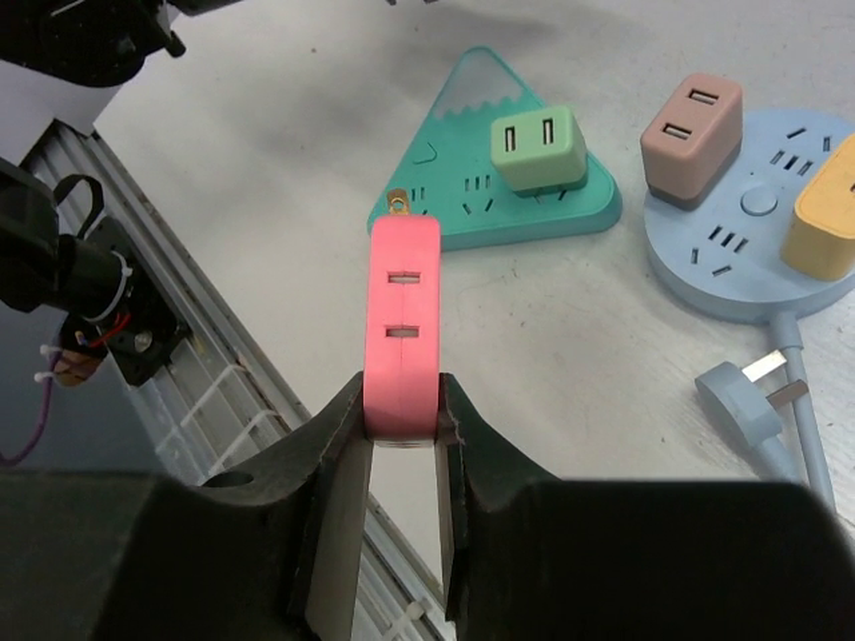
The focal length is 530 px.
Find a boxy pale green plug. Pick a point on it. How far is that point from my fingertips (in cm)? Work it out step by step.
Where the fingertips would meet: pixel (405, 386), depth: about 14.9 cm
Boxy pale green plug: pixel (539, 150), depth: about 24.1 cm
Forward = object depth - fingertip depth = 24.1 - 14.9 = 9.2 cm
Right of the fingertips: about 5.8 cm
Down from the fingertips: about -9.9 cm
Straight-line distance = sqrt(forward^2 + right^2 + down^2) = sqrt(9.2^2 + 5.8^2 + (-9.9)^2) = 14.7 cm
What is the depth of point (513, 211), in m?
0.290
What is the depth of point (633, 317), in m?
0.276
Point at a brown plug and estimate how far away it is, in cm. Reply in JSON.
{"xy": [691, 123], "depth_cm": 21.5}
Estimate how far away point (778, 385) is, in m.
0.237
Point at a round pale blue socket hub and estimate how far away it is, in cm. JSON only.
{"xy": [748, 254], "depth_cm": 23.3}
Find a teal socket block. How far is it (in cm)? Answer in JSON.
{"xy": [448, 200], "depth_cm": 30.9}
